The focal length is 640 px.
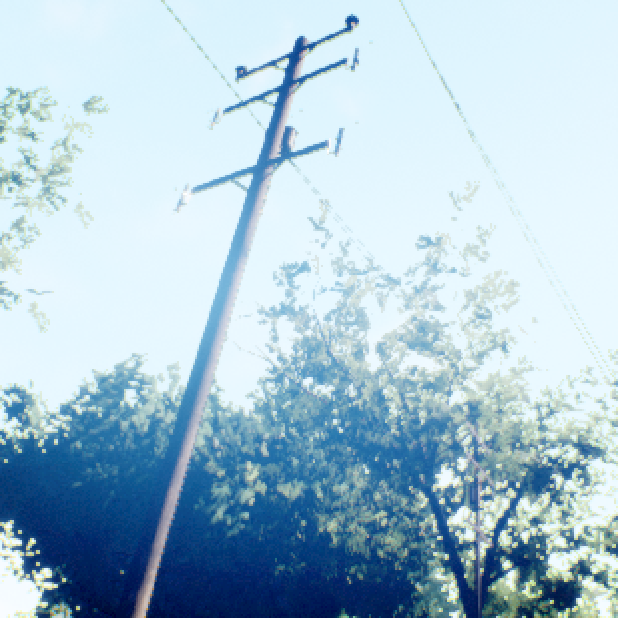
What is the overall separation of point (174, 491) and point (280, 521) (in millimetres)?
51663

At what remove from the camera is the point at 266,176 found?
24.7ft

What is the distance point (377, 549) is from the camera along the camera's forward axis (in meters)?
57.4

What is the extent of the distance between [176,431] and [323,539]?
51584mm

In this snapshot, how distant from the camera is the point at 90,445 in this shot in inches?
2364

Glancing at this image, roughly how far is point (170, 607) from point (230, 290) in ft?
203

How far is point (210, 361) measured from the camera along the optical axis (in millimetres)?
6147

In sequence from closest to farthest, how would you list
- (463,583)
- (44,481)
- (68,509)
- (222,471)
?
(463,583) → (222,471) → (68,509) → (44,481)

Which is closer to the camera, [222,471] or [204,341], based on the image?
[204,341]

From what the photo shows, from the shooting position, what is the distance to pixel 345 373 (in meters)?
34.7

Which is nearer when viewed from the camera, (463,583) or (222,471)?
(463,583)

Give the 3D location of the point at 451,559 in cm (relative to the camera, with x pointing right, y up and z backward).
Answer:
(693, -1201, -3108)

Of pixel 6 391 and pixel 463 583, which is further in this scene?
pixel 6 391

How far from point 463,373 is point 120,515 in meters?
39.9

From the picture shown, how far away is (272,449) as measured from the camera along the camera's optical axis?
197 feet

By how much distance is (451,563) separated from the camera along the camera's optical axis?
98.5 feet

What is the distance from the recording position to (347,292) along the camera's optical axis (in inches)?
1262

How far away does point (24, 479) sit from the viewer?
64092 mm

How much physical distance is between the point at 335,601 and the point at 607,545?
29.7 m

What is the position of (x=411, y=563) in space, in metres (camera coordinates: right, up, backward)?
(9.84, -23.95, -61.14)

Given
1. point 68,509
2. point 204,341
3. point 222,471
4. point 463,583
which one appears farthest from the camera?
point 68,509

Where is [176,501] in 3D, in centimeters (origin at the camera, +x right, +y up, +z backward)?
(-109, -159, -543)

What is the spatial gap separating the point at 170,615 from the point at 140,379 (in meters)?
21.8
